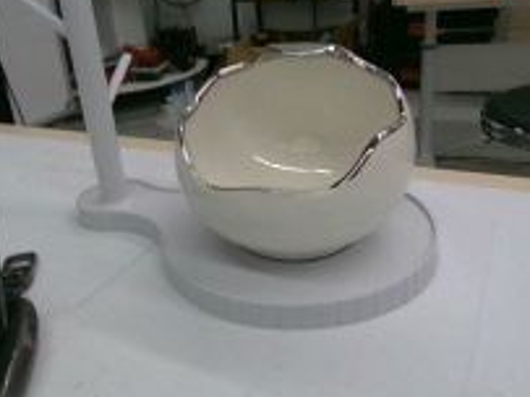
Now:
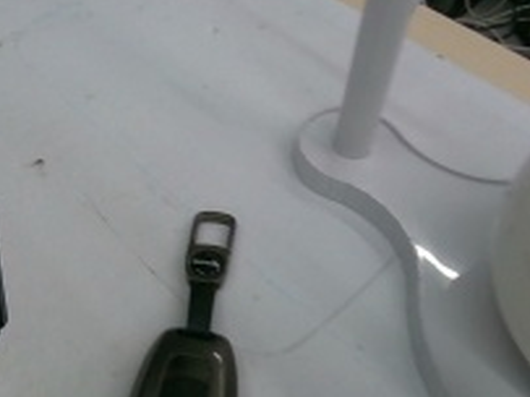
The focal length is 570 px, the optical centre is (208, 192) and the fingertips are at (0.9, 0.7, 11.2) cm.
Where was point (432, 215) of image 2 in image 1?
[171, 214]
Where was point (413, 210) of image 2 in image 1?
[157, 213]
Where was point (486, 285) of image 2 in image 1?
[203, 224]
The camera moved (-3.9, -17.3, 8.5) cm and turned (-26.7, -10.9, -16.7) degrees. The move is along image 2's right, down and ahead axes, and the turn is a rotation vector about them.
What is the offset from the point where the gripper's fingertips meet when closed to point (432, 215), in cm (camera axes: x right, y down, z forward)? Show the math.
In image 1: (171, 214)
Lens distortion: small
With the camera's turn undone = (171, 214) rotated by (26.7, 10.9, 16.7) degrees = (319, -61)
Parallax in y = -61 − 215 = -276 px
Pixels from centre = -61 − 192 = -253 px
Depth = (focal length × move down − pixels from centre × move ahead) ÷ parallax = (570 × (-17.3) − (-253) × 8.5) ÷ (-276) = (-9861 − (-2150.5)) ÷ (-276) = -7710.5 ÷ (-276) = 27.9 cm
Right of the camera = (x − centre x) × depth ÷ focal length = (432 − 208) × 27.9 ÷ 570 = 11.0 cm
Down from the camera = (y − centre y) × depth ÷ focal length = (215 − 192) × 27.9 ÷ 570 = 1.1 cm
Offset = (right, down, depth) − fingertips = (11.0, 1.1, 27.9) − (0.9, 0.7, 11.2) = (10.1, 0.4, 16.7) cm
Between the fingers? no
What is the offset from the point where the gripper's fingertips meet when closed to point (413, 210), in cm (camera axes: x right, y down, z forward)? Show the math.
In image 1: (157, 213)
Lens distortion: small
With the camera's turn undone = (157, 213) rotated by (26.7, 10.9, 16.7) degrees = (304, -67)
Parallax in y = -67 − 210 = -277 px
Pixels from centre = -67 − 192 = -259 px
Depth = (focal length × move down − pixels from centre × move ahead) ÷ parallax = (570 × (-17.3) − (-259) × 8.5) ÷ (-277) = (-9861 − (-2201.5)) ÷ (-277) = -7659.5 ÷ (-277) = 27.7 cm
Right of the camera = (x − centre x) × depth ÷ focal length = (413 − 208) × 27.7 ÷ 570 = 10.0 cm
Down from the camera = (y − centre y) × depth ÷ focal length = (210 − 192) × 27.7 ÷ 570 = 0.9 cm
Offset = (right, down, depth) − fingertips = (10.0, 0.9, 27.7) − (0.9, 0.7, 11.2) = (9.1, 0.2, 16.5) cm
Between the fingers? no
